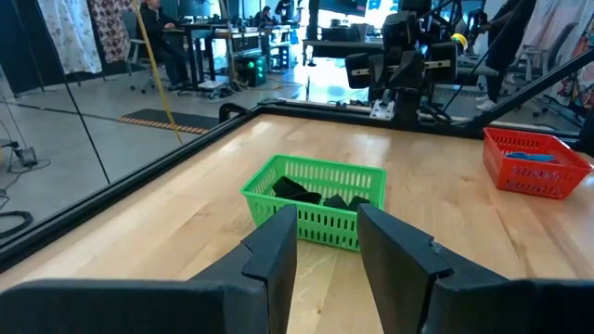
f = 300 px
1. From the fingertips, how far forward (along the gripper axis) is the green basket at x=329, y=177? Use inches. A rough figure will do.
11 inches.
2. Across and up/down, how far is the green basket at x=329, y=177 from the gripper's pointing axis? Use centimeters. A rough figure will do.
3 centimeters to the right; 9 centimeters down.
